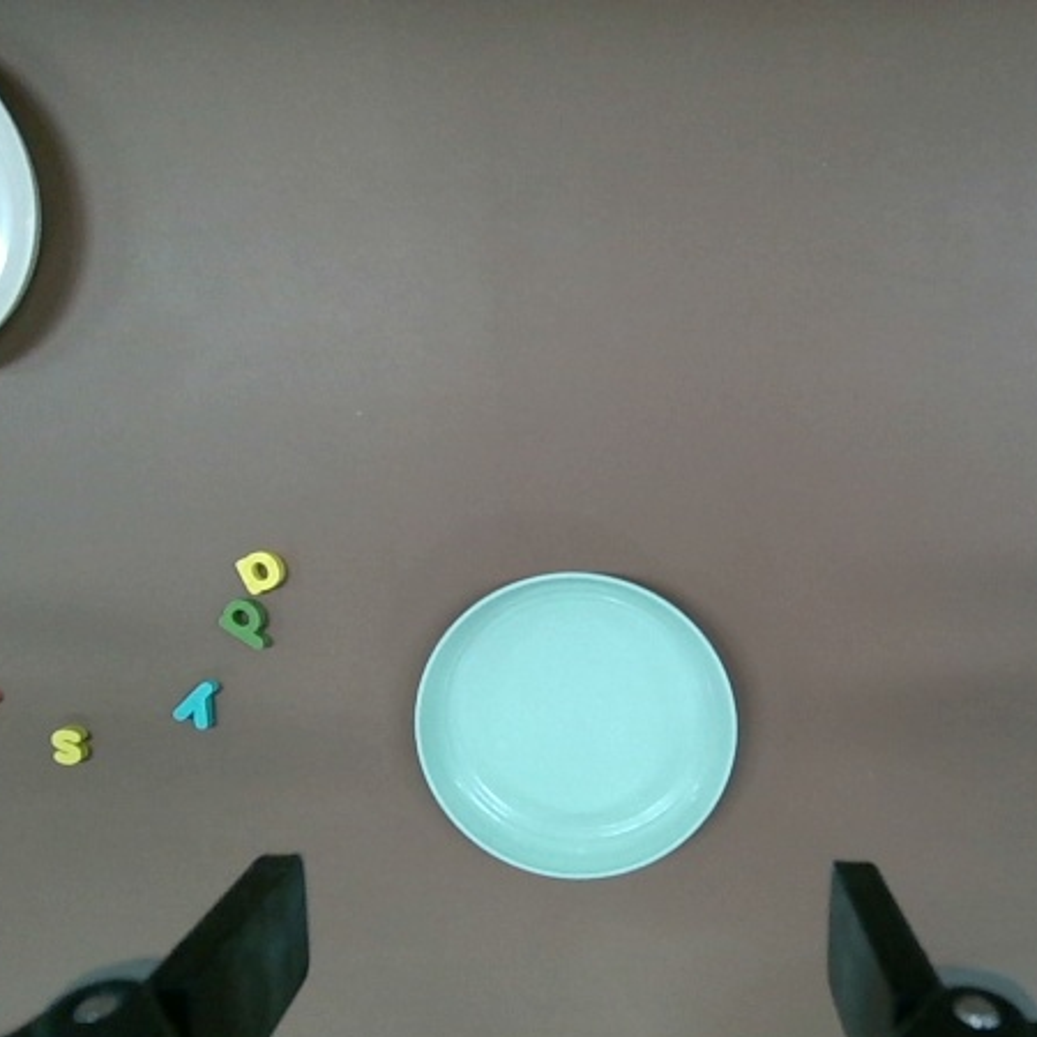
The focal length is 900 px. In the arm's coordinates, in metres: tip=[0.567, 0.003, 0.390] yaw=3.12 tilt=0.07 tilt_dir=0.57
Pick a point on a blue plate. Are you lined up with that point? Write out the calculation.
Blue plate: pixel (574, 713)
Going straight down, the gripper lands at: (646, 556)
Error right in the image ≈ -0.046 m
Error up in the image ≈ -0.101 m
Image right, in the arm's axes = (cos(yaw), sin(yaw)) = (cos(3.12), sin(3.12)) = (-1.000, 0.022)
Image up, in the arm's axes = (-sin(yaw), cos(yaw)) = (-0.022, -1.000)
Move = error right * image right + error up * image up = -0.046 * (-1.000, 0.022) + (-0.101) * (-0.022, -1.000) = (0.048, 0.100) m
New position = tip + move = (0.567, 0.003) + (0.048, 0.100) = (0.615, 0.103) m
Length of the move = sqrt(0.048^2 + 0.100^2) = 0.111 m
Lined up (within 0.02 m)? 0.111 >= 0.02, so no
